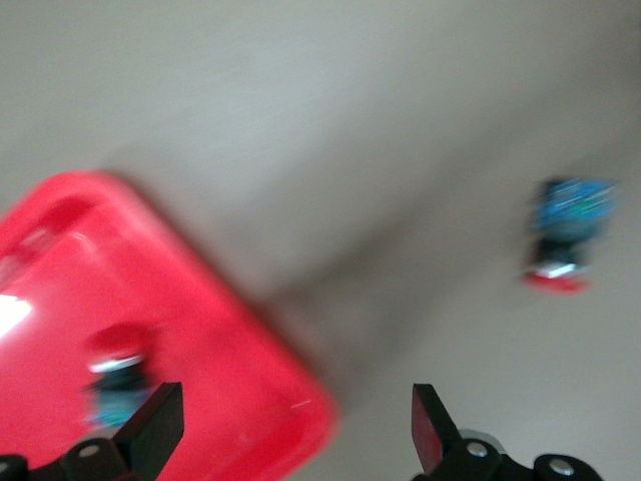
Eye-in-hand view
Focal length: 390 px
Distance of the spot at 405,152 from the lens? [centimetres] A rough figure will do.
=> That's 27 cm.
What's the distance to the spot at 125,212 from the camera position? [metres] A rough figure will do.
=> Depth: 0.24 m.
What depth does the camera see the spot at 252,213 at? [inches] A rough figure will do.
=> Maybe 11 in.
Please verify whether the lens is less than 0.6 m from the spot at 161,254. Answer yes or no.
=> Yes.
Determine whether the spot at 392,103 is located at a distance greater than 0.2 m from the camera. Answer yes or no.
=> Yes.
